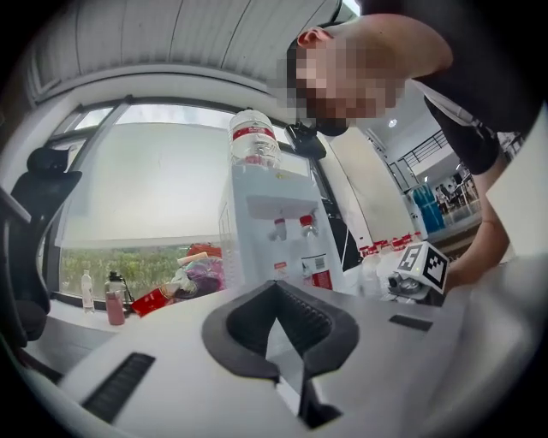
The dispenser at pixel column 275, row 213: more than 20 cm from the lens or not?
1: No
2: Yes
2
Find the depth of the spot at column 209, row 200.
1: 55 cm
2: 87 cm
2
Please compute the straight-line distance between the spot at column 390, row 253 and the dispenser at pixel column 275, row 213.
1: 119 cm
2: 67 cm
2
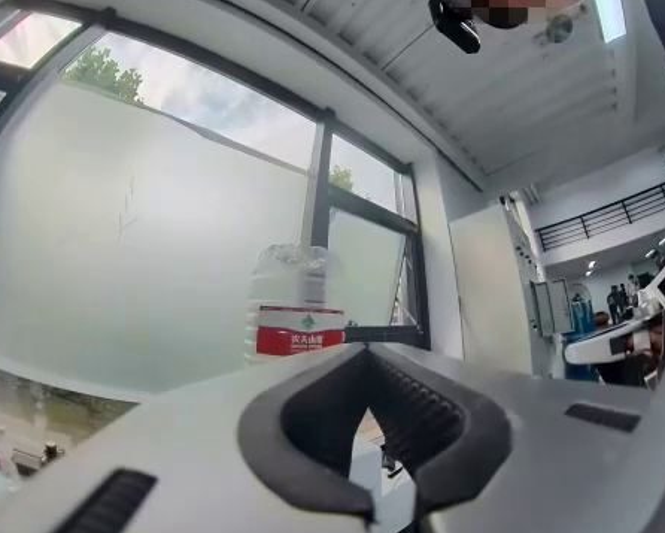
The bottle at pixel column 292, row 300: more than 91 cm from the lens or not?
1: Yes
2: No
2
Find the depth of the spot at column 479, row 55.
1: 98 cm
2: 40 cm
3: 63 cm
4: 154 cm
1
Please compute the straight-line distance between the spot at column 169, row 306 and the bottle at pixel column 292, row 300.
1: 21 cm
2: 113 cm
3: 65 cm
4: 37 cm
3
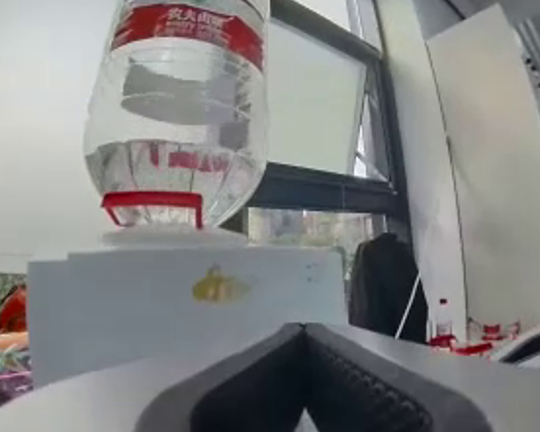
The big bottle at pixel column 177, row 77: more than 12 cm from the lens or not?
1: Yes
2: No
1
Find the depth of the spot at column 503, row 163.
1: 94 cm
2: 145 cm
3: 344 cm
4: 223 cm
1
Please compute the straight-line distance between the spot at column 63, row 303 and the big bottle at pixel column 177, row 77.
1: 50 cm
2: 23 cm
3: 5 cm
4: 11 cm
2
